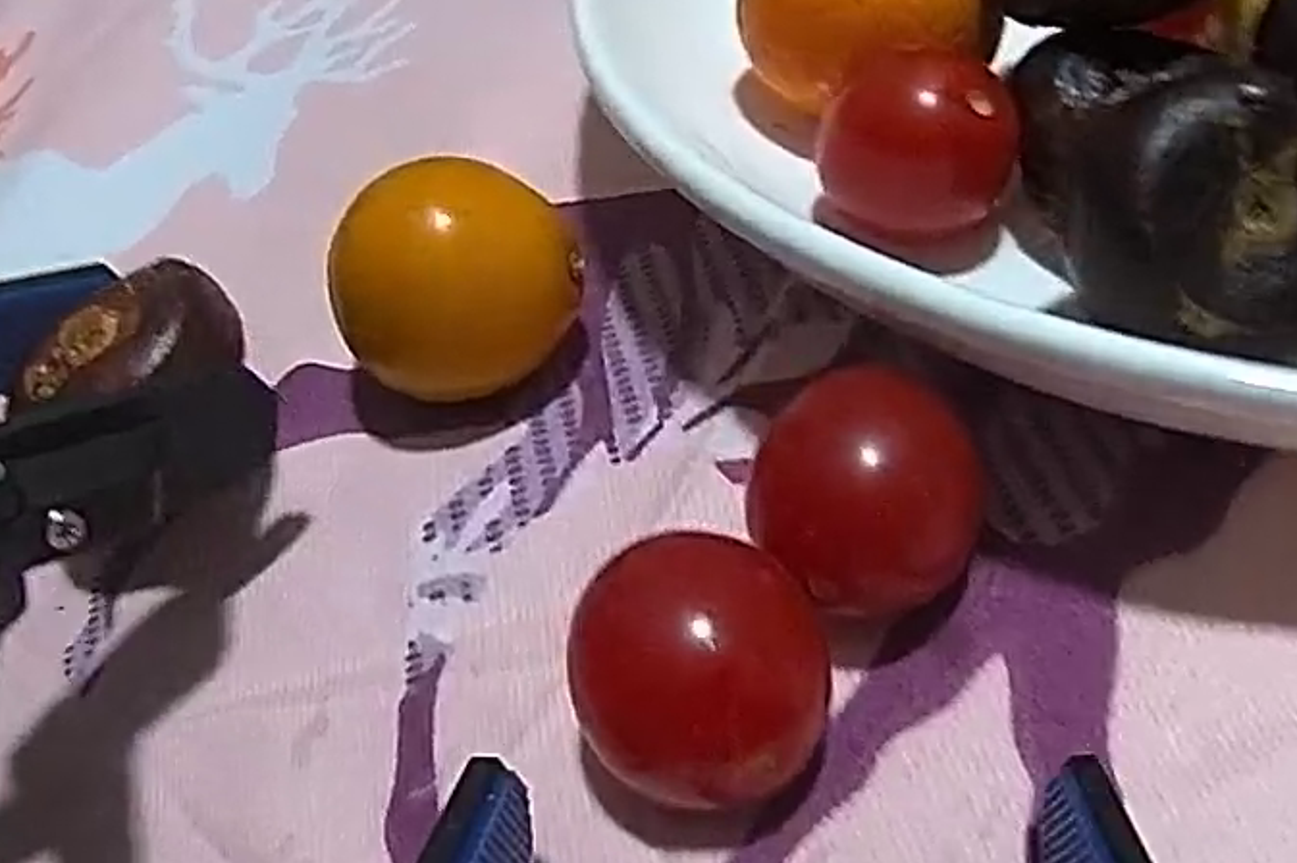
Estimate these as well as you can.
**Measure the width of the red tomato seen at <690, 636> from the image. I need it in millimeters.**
Approximately 28 millimeters.

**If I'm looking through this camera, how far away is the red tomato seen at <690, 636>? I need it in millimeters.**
Approximately 123 millimeters.

